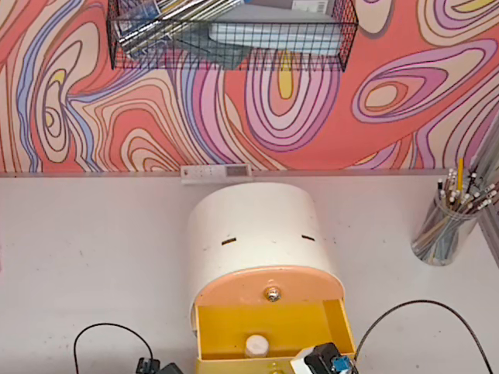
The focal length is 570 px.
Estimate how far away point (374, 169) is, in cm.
126.2
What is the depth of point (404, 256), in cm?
109.8
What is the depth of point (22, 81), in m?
1.092
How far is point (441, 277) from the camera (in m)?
1.076
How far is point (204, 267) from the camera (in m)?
0.838
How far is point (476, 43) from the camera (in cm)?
103.9
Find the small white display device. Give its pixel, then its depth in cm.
(188, 175), 121.4 cm
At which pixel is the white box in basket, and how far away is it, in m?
(277, 17), 0.901 m
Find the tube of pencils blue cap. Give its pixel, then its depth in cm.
(163, 17), 81.5 cm
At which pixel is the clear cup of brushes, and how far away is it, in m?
(447, 225), 1.004 m
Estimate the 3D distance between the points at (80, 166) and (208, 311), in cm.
50.1
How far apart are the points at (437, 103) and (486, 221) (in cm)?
26.9
